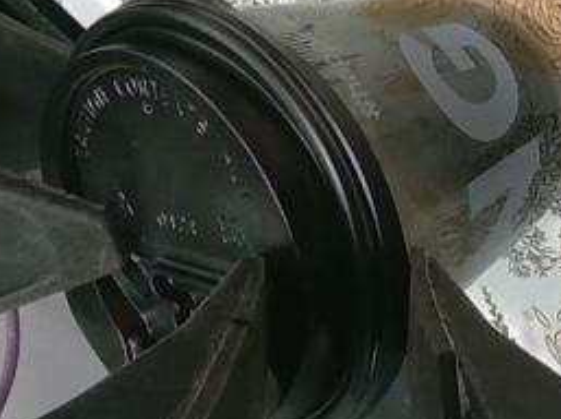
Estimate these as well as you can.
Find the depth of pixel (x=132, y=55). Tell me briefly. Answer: 14.7 cm or so.
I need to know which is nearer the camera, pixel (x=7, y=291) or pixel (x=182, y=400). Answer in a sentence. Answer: Pixel (x=182, y=400) is closest.
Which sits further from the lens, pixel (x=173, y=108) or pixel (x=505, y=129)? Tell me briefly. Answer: Probably pixel (x=505, y=129).
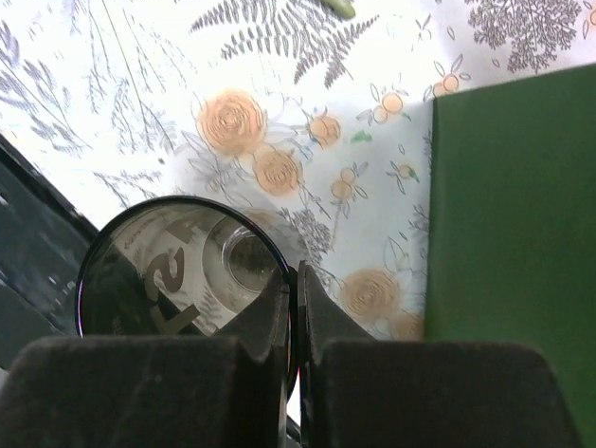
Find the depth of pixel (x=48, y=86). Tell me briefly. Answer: 22.1 cm or so.
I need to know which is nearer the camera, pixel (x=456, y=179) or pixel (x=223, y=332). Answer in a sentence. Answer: Pixel (x=223, y=332) is closest.
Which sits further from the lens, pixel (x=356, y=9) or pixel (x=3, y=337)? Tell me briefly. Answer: Probably pixel (x=3, y=337).
